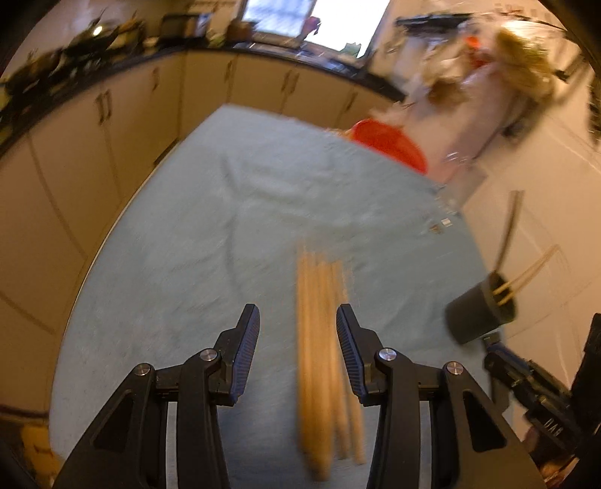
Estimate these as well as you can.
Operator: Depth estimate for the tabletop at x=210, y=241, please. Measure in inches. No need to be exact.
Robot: Estimated at 10 in.
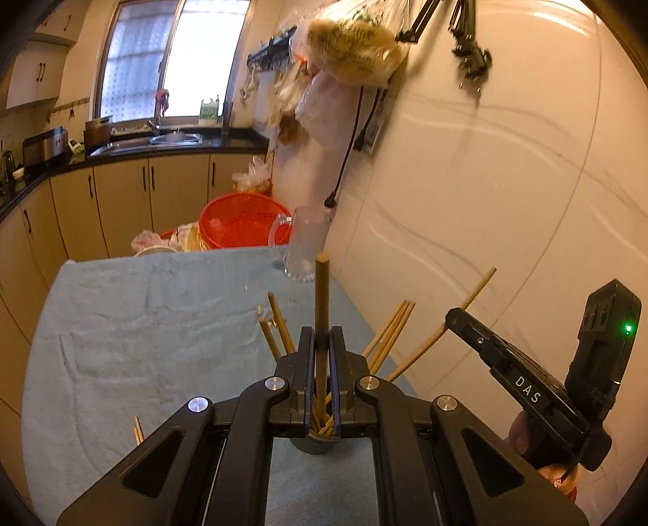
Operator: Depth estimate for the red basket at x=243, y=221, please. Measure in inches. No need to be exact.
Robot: Estimated at 38 in.
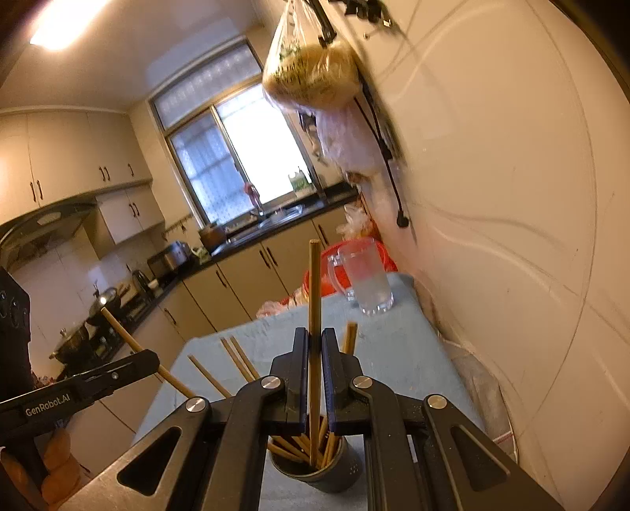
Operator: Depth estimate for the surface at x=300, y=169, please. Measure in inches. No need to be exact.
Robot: Estimated at 75 in.
